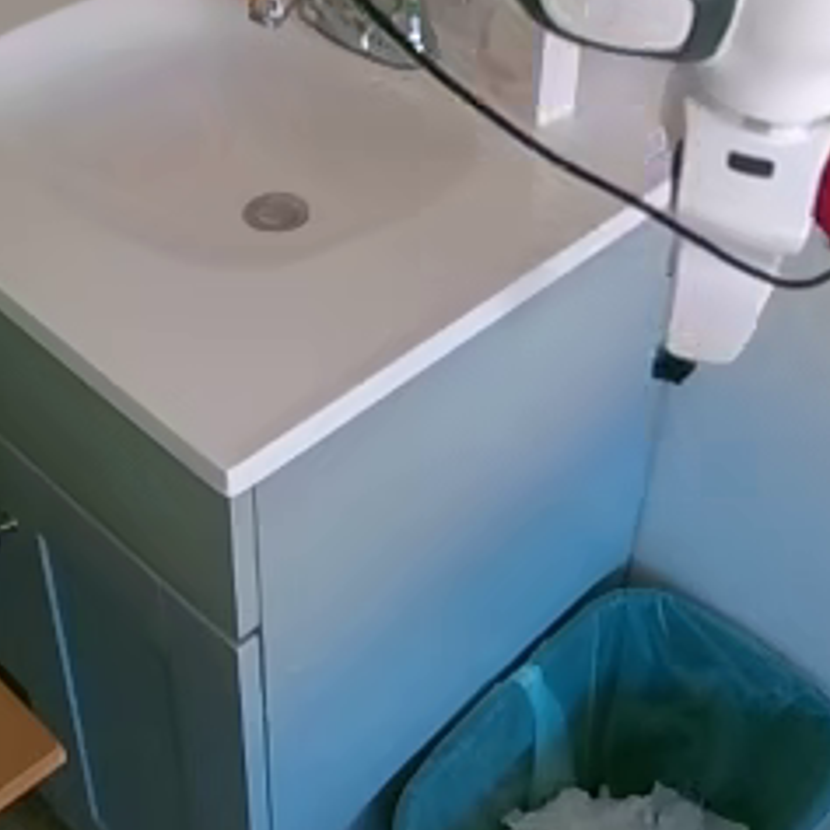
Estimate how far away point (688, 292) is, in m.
0.66
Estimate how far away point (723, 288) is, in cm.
65.3
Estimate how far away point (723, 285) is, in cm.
65.2
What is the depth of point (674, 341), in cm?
68.1
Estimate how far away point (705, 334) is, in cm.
67.2
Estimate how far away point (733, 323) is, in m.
0.66
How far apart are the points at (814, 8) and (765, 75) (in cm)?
4.5
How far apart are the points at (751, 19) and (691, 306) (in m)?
0.14
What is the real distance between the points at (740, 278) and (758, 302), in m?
0.02
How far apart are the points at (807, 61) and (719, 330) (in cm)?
13.9
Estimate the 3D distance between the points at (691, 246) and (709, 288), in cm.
2.2
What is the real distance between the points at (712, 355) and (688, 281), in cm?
4.8
